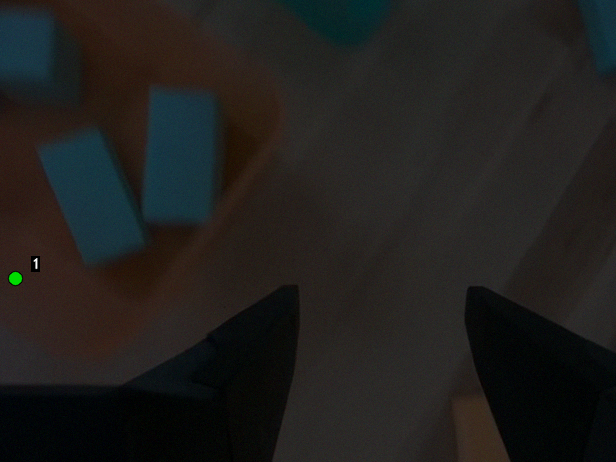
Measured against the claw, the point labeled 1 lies left.
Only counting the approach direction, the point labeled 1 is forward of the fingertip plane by 3.3 in.
